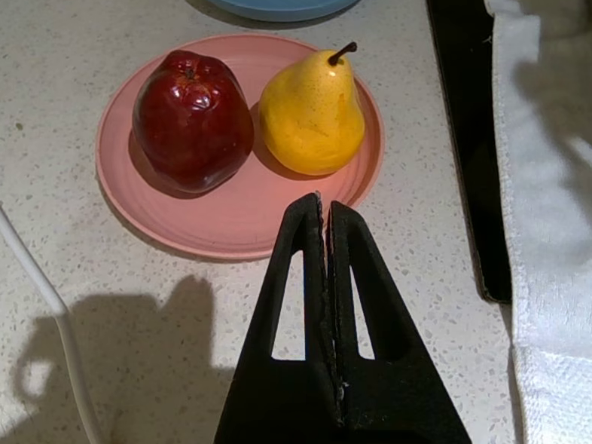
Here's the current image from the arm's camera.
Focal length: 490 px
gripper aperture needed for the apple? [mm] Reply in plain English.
The apple measures 71 mm across.
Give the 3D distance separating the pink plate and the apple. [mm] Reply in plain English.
The 3D distance between the pink plate and the apple comes to 76 mm.
